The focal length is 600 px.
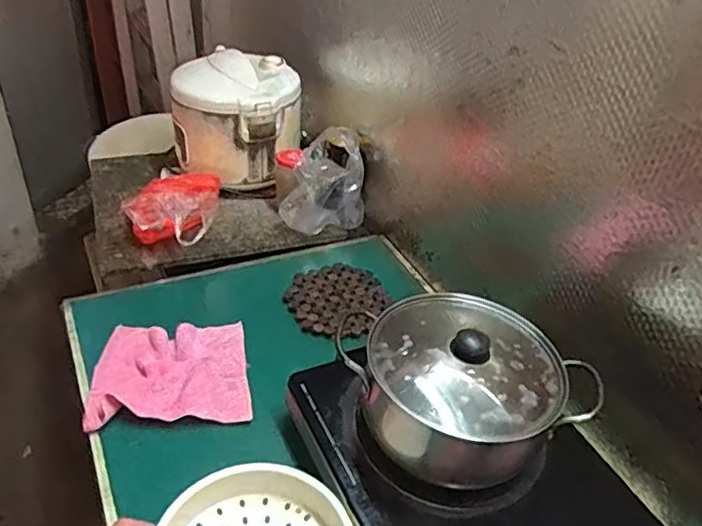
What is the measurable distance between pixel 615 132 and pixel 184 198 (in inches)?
29.10

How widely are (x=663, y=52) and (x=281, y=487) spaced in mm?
645

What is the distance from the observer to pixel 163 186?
3.745 ft

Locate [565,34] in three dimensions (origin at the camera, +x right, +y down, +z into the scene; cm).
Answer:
(25.6, -27.3, 71.8)

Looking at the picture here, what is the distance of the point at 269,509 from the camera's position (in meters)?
0.712

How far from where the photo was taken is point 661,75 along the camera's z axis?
0.624m

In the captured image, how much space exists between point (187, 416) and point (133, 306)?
0.275 metres

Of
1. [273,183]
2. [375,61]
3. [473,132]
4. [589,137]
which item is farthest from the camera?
[273,183]

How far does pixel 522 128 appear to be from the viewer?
0.817 m

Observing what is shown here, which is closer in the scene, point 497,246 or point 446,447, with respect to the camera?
point 446,447

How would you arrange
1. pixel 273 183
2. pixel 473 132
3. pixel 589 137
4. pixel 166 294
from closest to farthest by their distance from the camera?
pixel 589 137 → pixel 473 132 → pixel 166 294 → pixel 273 183

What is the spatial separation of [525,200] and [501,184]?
0.177 feet

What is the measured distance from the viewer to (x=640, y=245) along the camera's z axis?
68.9 cm

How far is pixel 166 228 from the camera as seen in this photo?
1111mm

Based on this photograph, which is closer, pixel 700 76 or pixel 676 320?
pixel 700 76

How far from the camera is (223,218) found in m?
1.200

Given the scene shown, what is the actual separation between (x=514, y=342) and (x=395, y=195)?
1.818ft

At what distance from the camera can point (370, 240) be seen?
1194 millimetres

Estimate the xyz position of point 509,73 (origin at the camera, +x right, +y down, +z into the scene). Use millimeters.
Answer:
(214, -256, 810)

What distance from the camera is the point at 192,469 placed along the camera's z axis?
0.802 m

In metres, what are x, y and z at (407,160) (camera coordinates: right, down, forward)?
(0.108, -0.194, 1.140)

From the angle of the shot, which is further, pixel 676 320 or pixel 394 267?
pixel 394 267

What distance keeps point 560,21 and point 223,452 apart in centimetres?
69.9
